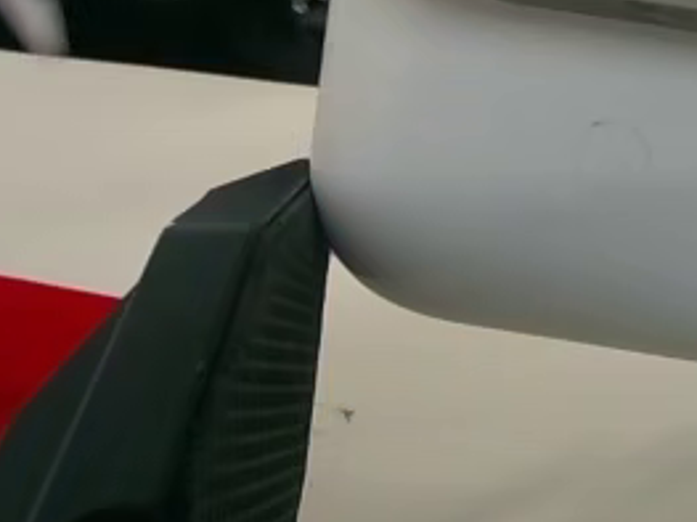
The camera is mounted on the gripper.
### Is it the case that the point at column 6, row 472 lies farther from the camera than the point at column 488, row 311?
no

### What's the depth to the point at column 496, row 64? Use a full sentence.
The depth of the point at column 496, row 64 is 0.083 m.

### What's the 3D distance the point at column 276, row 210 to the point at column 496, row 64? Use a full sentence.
The distance of the point at column 276, row 210 from the point at column 496, row 64 is about 0.021 m.

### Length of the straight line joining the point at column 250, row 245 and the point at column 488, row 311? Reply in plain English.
Straight-line distance, the point at column 250, row 245 to the point at column 488, row 311: 0.023 m.

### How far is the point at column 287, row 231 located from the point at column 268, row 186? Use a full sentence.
The 3D distance between the point at column 287, row 231 and the point at column 268, row 186 comes to 0.009 m.

